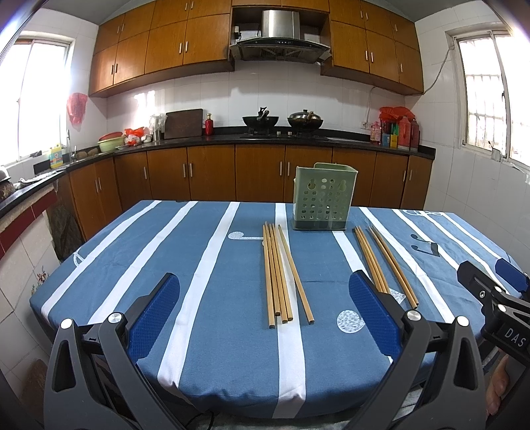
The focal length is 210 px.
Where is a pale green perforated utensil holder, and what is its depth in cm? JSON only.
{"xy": [324, 187], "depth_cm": 41.4}
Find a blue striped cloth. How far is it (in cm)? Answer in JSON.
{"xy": [216, 353], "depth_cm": 18.4}
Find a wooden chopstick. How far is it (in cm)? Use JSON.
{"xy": [286, 247], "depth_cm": 38.9}
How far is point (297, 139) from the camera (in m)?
1.485
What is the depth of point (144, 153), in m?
1.441
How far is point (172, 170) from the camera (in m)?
1.513
